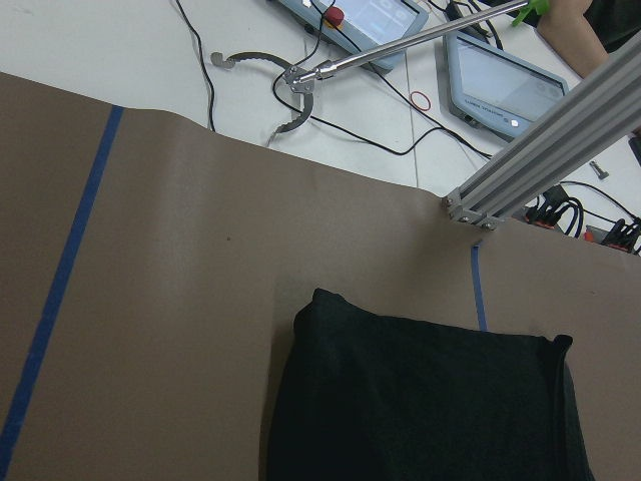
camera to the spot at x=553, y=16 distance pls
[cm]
about 106.9 centimetres
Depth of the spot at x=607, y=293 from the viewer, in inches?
about 23.5 inches
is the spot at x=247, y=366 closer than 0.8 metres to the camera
yes
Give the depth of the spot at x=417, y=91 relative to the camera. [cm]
about 81.3 centimetres
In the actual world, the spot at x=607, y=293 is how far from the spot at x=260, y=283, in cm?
about 45.9 centimetres
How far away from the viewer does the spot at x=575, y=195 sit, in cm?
about 85.3 centimetres
